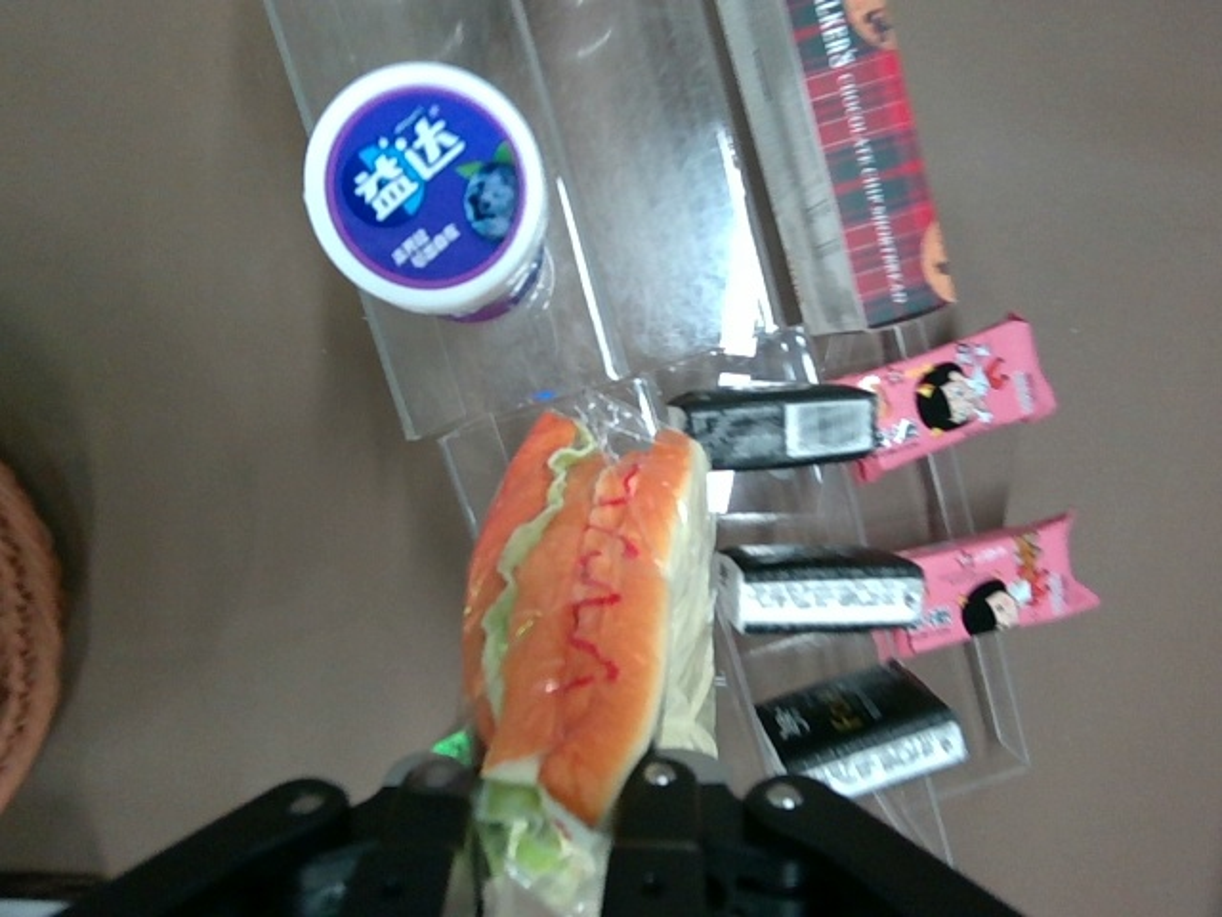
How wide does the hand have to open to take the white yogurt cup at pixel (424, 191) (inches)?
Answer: 2.1 in
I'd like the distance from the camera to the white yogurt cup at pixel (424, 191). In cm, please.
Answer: 16.6 cm
